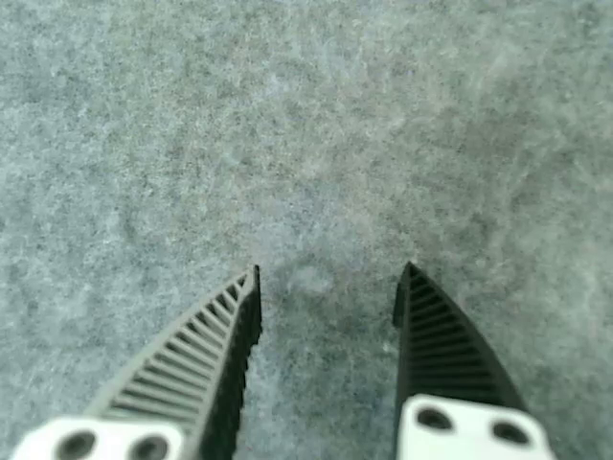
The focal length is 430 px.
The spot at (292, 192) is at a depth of 11.5 cm.
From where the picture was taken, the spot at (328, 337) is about 11.2 cm away.
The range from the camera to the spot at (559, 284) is 11.3 cm.
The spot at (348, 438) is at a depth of 10.9 cm.
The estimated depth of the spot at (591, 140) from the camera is 11.6 cm.
